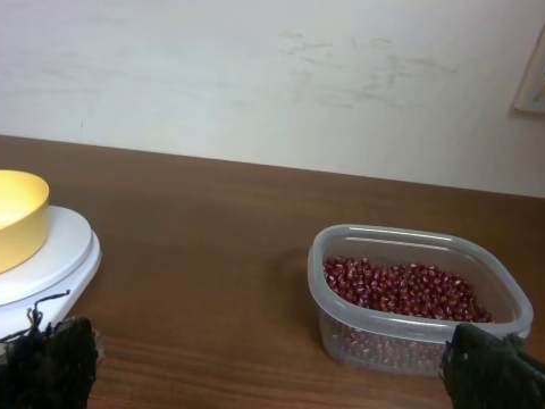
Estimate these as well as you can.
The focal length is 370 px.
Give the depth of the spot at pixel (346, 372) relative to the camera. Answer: Approx. 28.9 cm.
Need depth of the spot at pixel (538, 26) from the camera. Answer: Approx. 49.9 cm.
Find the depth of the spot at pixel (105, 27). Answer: Approx. 54.6 cm.
